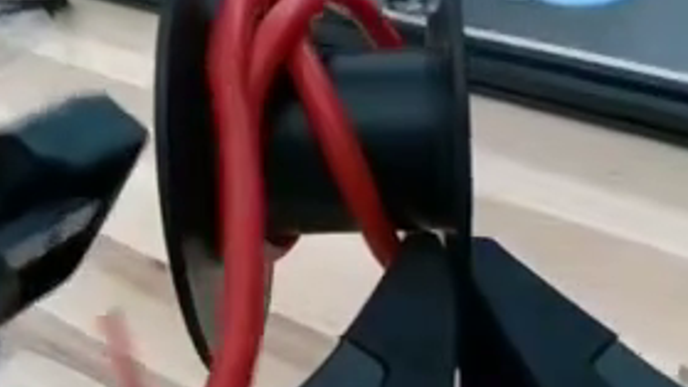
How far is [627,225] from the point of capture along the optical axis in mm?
325

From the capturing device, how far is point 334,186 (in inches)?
4.32

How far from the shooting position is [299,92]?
0.11m

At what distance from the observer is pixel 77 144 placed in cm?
16.6

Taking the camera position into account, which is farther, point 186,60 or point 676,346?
point 676,346

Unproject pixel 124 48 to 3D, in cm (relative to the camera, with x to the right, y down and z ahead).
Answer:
(-13.1, -8.8, 48.0)

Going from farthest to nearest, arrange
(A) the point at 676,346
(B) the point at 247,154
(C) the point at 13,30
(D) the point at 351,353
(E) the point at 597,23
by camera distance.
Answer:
1. (E) the point at 597,23
2. (C) the point at 13,30
3. (A) the point at 676,346
4. (B) the point at 247,154
5. (D) the point at 351,353

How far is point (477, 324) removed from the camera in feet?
0.28

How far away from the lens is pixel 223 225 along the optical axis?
0.11 metres

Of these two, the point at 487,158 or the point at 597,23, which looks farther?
the point at 597,23

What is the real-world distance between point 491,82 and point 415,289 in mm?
306

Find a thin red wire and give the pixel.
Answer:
(240, 173)

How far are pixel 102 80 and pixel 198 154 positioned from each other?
38.6 cm

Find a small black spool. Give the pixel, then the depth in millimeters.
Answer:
[403,144], 109 millimeters

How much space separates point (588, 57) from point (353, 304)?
158 mm

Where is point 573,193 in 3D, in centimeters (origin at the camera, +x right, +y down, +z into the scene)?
(9.9, 0.0, 34.0)

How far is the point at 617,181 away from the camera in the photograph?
1.108 ft

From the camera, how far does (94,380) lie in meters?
0.35
